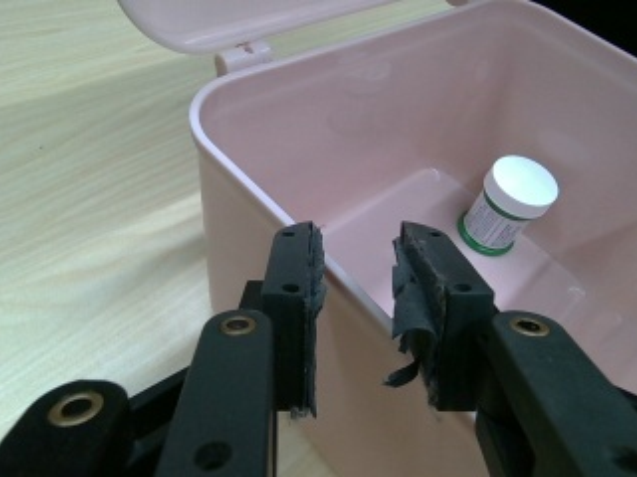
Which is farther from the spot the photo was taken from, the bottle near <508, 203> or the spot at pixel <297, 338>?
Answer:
Of the bottle near <508, 203> and the spot at pixel <297, 338>, the more distant from the viewpoint is the bottle near <508, 203>.
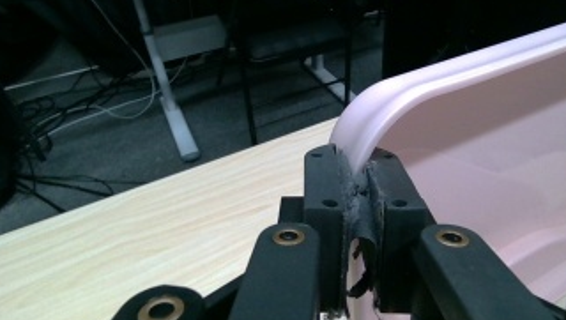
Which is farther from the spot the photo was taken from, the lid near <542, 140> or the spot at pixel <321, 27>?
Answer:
Of the lid near <542, 140> and the spot at pixel <321, 27>, the more distant from the viewpoint is the spot at pixel <321, 27>.
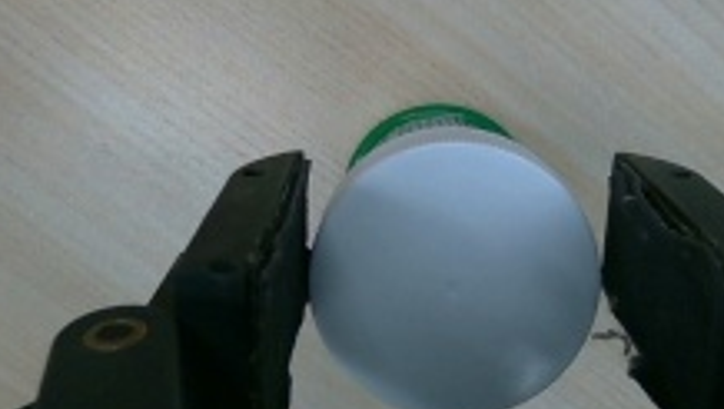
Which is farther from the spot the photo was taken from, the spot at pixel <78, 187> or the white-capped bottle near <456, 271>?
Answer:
Of the spot at pixel <78, 187> and the white-capped bottle near <456, 271>, the more distant from the viewpoint is the spot at pixel <78, 187>.
